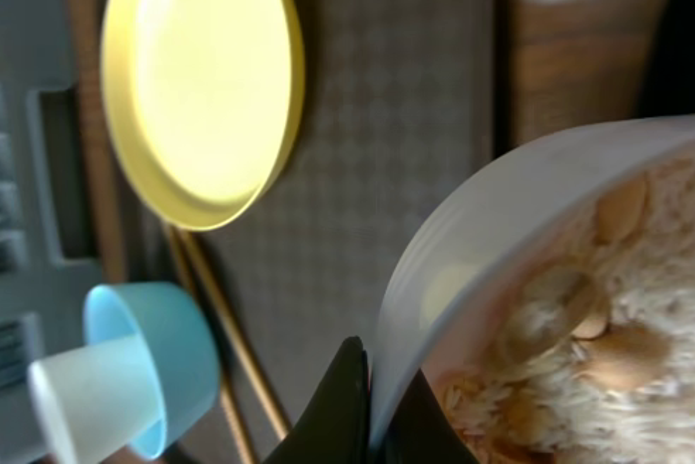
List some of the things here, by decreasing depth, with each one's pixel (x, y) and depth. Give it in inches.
1. wooden chopsticks: [188, 256], 12.9 in
2. light blue cup: [180, 343], 11.4 in
3. white cup: [89, 402], 10.8 in

